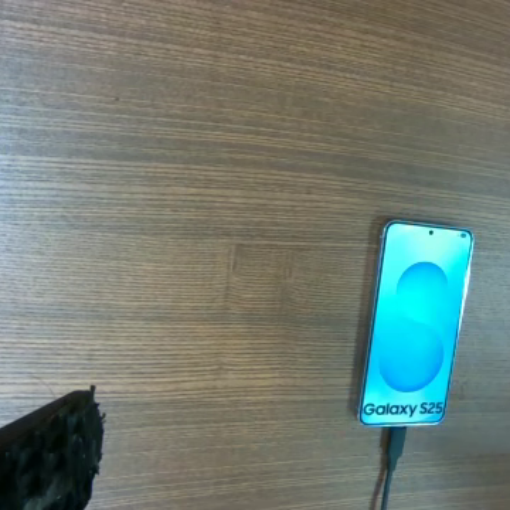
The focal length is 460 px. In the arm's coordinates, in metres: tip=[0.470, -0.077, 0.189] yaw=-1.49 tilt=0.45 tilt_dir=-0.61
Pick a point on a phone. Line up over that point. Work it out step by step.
Phone: at (425, 250)
Going straight down, the gripper lands at: (225, 274)
Error right in the picture ≈ 0.136 m
Error up in the picture ≈ 0.014 m
Picture right, in the arm's axes = (cos(yaw), sin(yaw)) = (cos(-1.49), sin(-1.49)) = (0.081, -0.997)
Picture up, in the arm's axes = (-sin(yaw), cos(yaw)) = (0.997, 0.081)
Move = error right * picture right + error up * picture up = 0.136 * (0.081, -0.997) + 0.014 * (0.997, 0.081) = (0.025, -0.134) m
Goal = tip + move = (0.470, -0.077) + (0.025, -0.134) = (0.495, -0.211) m
Length of the move = sqrt(0.025^2 + (-0.134)^2) = 0.136 m
Lined up before moving (within 0.02 m)? 0.136 >= 0.02, so no
